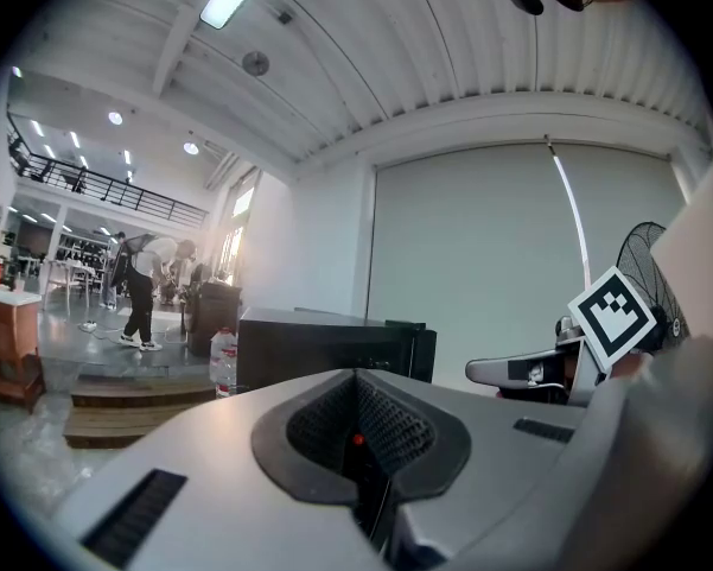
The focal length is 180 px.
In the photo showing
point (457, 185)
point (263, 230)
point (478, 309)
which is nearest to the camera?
point (478, 309)

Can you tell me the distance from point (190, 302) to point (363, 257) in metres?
2.276

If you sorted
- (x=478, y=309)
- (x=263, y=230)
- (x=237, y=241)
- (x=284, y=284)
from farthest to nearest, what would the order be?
(x=237, y=241), (x=263, y=230), (x=284, y=284), (x=478, y=309)

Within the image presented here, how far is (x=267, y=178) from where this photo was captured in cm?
301.4

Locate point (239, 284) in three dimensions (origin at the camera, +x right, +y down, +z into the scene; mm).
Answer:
(-2144, -18, 2938)

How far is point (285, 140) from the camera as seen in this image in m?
1.870

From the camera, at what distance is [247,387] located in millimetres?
256

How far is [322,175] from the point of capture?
6.889 feet

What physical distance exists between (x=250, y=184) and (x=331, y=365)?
581.0 cm

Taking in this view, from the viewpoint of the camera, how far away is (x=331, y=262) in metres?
1.754

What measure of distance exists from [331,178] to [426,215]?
1.238 metres

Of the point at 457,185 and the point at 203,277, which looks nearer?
the point at 457,185

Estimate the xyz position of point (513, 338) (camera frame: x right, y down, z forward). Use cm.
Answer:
(117.1, 40.3, 106.6)

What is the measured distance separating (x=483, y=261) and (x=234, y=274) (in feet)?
14.806

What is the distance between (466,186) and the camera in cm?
136.7

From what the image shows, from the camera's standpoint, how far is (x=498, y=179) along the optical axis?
121.1 centimetres

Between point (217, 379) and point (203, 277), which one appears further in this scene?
point (203, 277)

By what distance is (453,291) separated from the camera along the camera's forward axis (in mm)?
1356

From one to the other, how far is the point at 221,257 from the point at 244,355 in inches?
227.28

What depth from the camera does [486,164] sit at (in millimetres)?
1272

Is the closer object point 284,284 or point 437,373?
point 437,373

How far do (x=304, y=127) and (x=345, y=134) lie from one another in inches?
19.96

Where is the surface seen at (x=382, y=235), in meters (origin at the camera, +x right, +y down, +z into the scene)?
(0.264, -0.506, 1.768)
